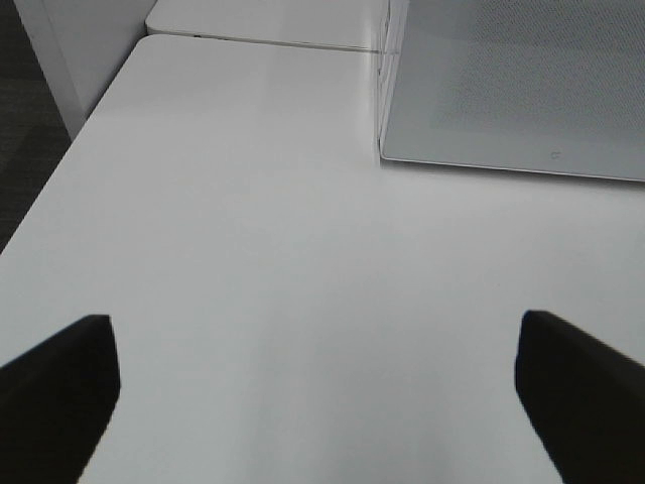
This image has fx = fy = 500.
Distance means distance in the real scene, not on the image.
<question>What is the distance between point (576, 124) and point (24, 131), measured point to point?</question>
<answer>Roughly 1.759 metres</answer>
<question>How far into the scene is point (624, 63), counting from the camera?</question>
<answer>Roughly 0.420 metres</answer>
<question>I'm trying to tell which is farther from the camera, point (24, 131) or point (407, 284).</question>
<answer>Point (24, 131)</answer>
